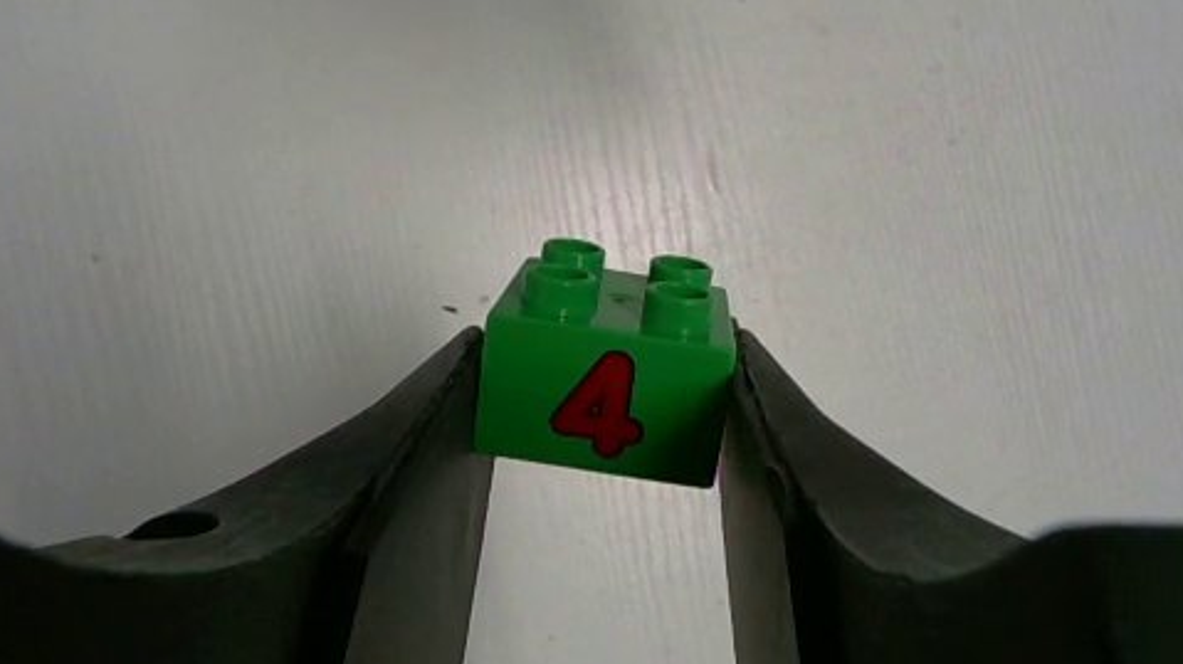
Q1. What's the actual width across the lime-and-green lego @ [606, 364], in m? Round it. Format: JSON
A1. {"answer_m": 0.03}

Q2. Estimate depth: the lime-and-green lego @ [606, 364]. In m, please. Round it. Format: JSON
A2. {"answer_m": 0.12}

